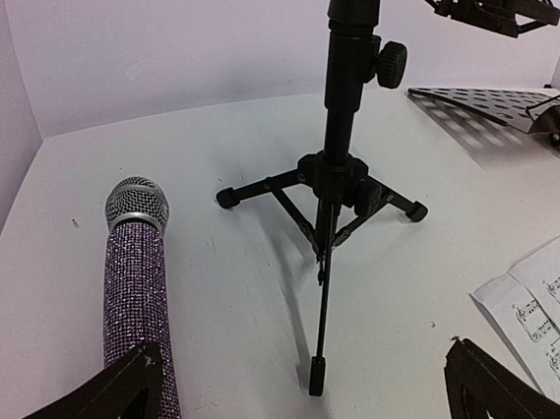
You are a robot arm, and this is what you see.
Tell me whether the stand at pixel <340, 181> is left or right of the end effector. right
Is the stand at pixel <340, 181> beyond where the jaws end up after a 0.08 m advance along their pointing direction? Yes
